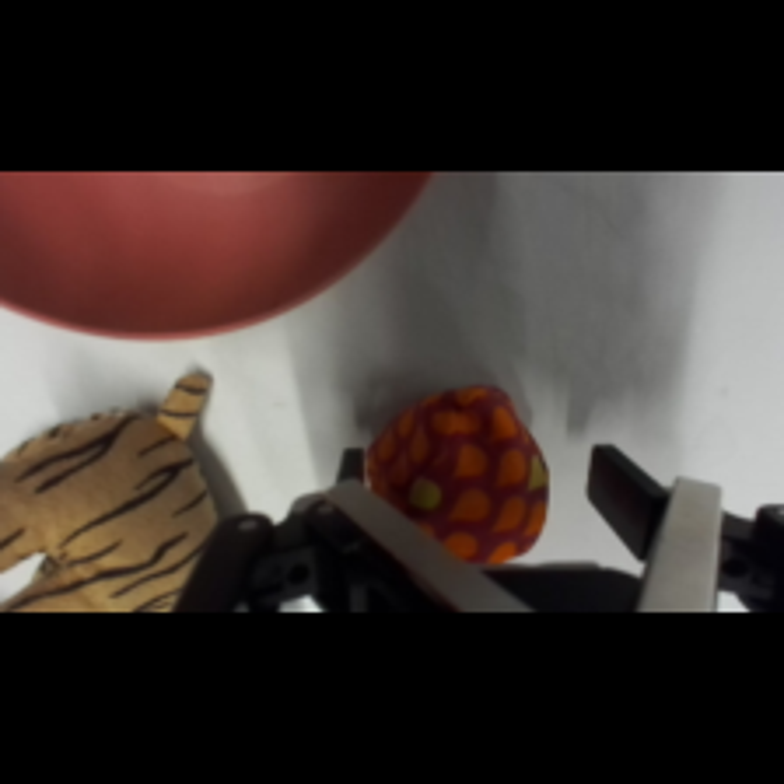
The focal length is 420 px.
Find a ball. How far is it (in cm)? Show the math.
Position in the image: (460, 474)
Edges: (406, 409), (534, 538)
Size in the image = √((534 - 406)² + (538 - 409)²) = 182 px
Actual size ≈ 5.8 cm
Depth = focal length × actual size / size in the image = 420 × 5.8 / 182 = 13.4 cm
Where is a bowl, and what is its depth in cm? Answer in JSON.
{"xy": [194, 246], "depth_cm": 13.4}
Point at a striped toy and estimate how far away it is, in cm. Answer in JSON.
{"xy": [96, 498], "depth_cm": 13.6}
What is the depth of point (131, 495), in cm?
14.3
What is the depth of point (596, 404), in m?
0.169
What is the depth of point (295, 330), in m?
0.165
